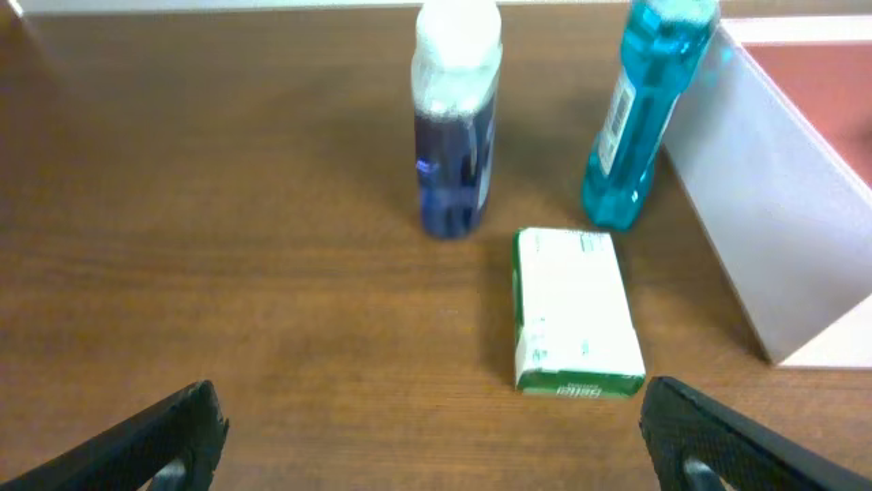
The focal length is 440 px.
What is the distance between the camera and the blue bottle @ (671, 25)? Answer in centimeters. Return JSON.
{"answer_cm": 20.1}
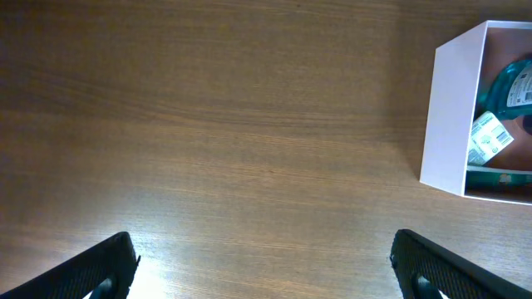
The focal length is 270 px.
What is the distance between the camera and the teal bottle @ (507, 100)? Answer in centimeters. Return JSON.
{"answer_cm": 33.3}
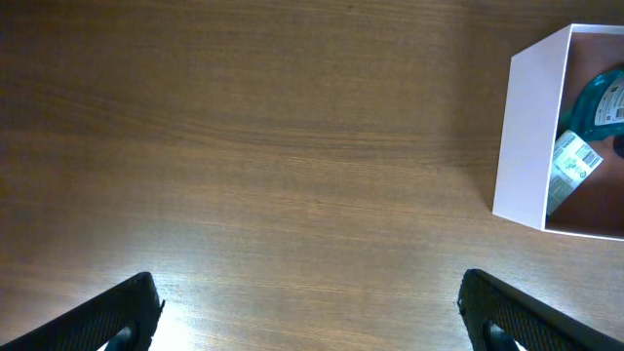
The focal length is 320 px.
What is the distance between the camera and the teal bottle @ (595, 121)? Answer in centimeters. Return JSON.
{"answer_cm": 33.3}
